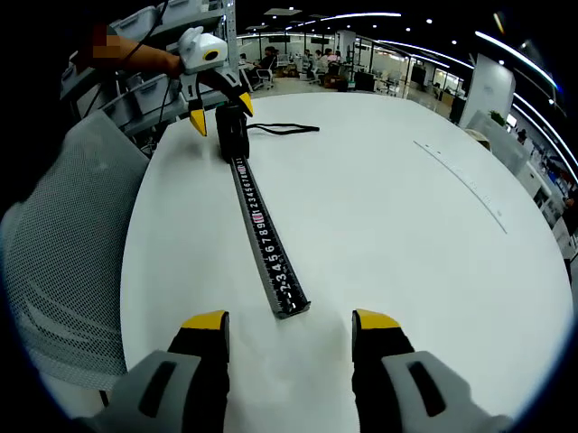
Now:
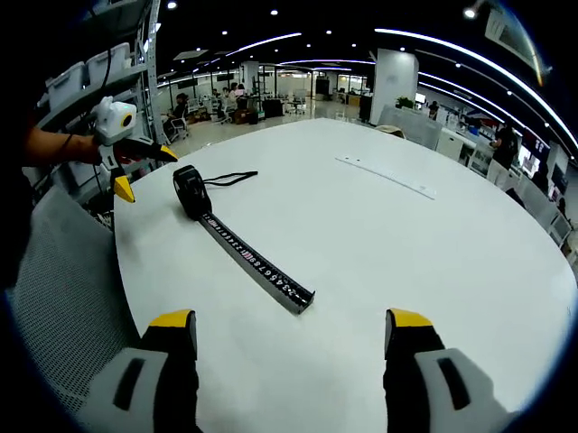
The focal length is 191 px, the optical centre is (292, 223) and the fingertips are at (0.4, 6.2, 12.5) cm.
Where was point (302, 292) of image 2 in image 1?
[297, 293]
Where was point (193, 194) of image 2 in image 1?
[229, 132]
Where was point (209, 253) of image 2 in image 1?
[223, 201]
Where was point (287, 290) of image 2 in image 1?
[280, 282]
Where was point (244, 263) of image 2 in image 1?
[249, 227]
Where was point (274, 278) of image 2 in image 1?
[273, 259]
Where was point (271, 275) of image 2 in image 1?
[271, 254]
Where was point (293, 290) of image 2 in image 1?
[288, 285]
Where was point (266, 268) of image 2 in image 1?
[271, 242]
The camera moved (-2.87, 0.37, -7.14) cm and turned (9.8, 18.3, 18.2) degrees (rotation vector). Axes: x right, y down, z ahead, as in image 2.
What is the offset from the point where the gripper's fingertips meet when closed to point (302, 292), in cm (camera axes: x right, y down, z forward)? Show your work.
Same point in image 1: (297, 293)
Lens distortion: small
With the camera's turn undone = (297, 293) rotated by (-9.8, -18.3, -18.2) degrees = (263, 339)
Shift in y = 339 - 292 = 47 px
Pixels from centre = 339 - 223 = 116 px
Depth = (focal length × move down - pixels from centre × move ahead) / shift = (191 × 0.37 - 116 × (-7.14)) / 47 = (70.67 - (-828.24)) / 47 = 898.91 / 47 = 19.1 cm
Right of the camera ≈ 1.1 cm
Down from the camera ≈ 7.3 cm
From the fingertips = (right, down, depth) - fingertips = (1.1, 7.3, 19.1) - (0.4, 6.2, 12.5) = (0.7, 1.1, 6.6) cm
Between the fingers? no
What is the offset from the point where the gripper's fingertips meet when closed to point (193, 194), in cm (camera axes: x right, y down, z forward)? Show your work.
Same point in image 1: (229, 132)
Lens distortion: significant, but it mostly cancels in the depth
With the camera's turn undone = (229, 132) rotated by (-9.8, -18.3, -18.2) degrees = (132, 193)
Shift in x = 132 - 193 = -61 px
Pixels from centre = 132 - 292 = -160 px
Depth = (focal length × move right - pixels from centre × move ahead) / shift = (191 × (-2.87) - (-160) × (-7.14)) / (-61) = (-548.17 - 1142.4) / (-61) = -1690.57 / (-61) = 27.7 cm
Right of the camera ≈ -15.8 cm
Down from the camera ≈ -4.7 cm
From the fingertips = (right, down, depth) - fingertips = (-15.8, -4.7, 27.7) - (0.4, 6.2, 12.5) = (-16.2, -10.9, 15.2) cm
Between the fingers? no
